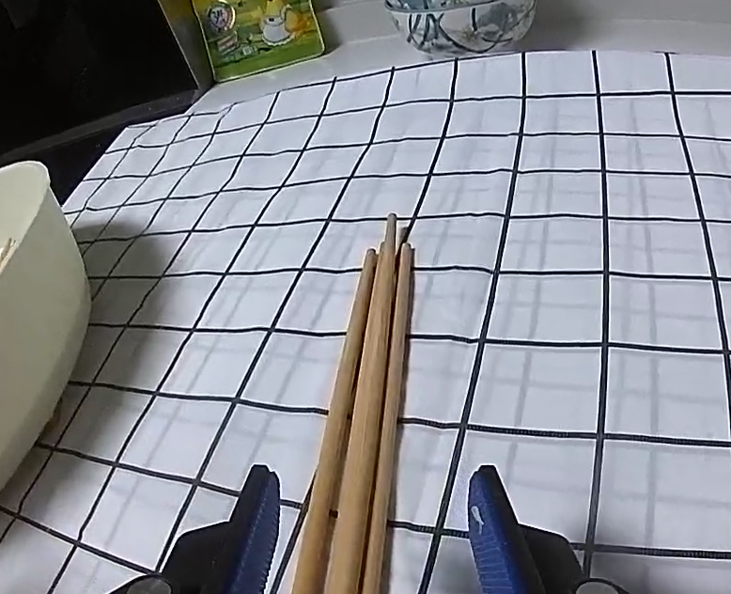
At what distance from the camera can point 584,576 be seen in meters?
0.079

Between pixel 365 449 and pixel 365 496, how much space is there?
1.8 centimetres

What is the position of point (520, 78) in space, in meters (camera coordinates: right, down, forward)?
(0.098, -0.142, 0.345)

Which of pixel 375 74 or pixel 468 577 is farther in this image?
pixel 375 74

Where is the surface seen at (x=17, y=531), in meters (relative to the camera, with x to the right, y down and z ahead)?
(-0.157, 0.100, 0.208)

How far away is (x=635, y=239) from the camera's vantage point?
0.234 metres

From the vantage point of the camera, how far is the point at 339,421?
0.673ft

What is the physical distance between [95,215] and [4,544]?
0.269m

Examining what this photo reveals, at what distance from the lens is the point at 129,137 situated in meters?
0.482

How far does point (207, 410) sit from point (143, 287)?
0.384 feet

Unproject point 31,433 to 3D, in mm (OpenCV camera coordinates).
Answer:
(-156, 60, 232)

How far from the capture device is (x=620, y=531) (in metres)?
0.149

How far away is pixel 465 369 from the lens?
0.209m

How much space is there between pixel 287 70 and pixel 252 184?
0.737 ft

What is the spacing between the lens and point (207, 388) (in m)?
0.240

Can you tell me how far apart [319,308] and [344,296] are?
12mm

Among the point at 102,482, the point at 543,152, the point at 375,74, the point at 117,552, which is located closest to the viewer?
the point at 117,552

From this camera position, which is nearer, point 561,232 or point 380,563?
point 380,563

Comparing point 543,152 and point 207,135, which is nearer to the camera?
point 543,152

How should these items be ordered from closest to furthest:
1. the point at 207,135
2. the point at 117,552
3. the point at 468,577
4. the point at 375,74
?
the point at 468,577
the point at 117,552
the point at 375,74
the point at 207,135

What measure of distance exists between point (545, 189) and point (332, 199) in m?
0.115

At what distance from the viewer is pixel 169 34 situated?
1.661ft

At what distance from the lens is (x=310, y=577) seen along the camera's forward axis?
0.163 m
